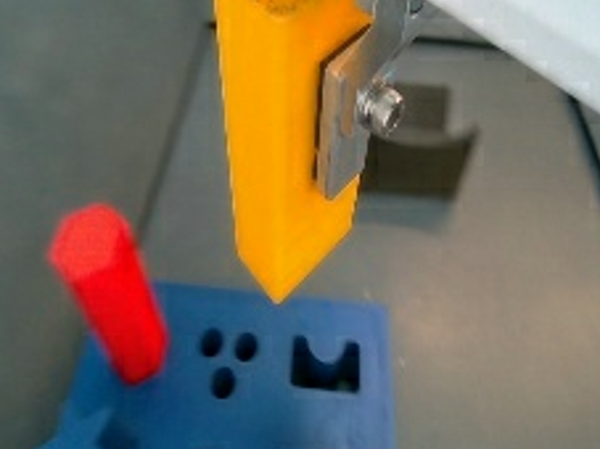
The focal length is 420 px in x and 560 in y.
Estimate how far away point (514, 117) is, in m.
0.511
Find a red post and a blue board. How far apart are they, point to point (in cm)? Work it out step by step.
Red post: at (93, 252), depth ≈ 22.7 cm
Blue board: at (244, 381), depth ≈ 29.9 cm
Difference across the image ≈ 10.5 cm
Depth difference = 29.9 − 22.7 = 7.2 cm
Total distance = √(difference across the image² + depth difference²) = √(10.5² + 7.2²) = 12.7 cm
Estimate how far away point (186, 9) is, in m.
0.569
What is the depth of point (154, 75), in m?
0.491
